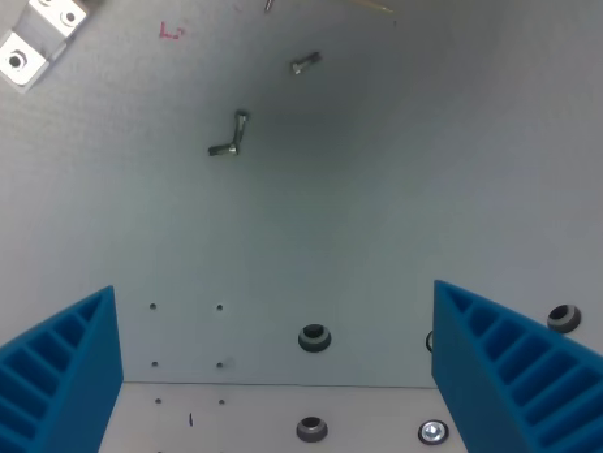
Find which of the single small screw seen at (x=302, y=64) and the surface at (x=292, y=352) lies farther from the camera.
The surface at (x=292, y=352).
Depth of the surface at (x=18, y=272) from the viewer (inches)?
Approx. 16.2 inches.
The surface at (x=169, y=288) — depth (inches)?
Approx. 16.5 inches.
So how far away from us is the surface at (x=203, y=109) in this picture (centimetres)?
Approx. 38.6 centimetres.
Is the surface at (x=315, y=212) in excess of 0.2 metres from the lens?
Yep.
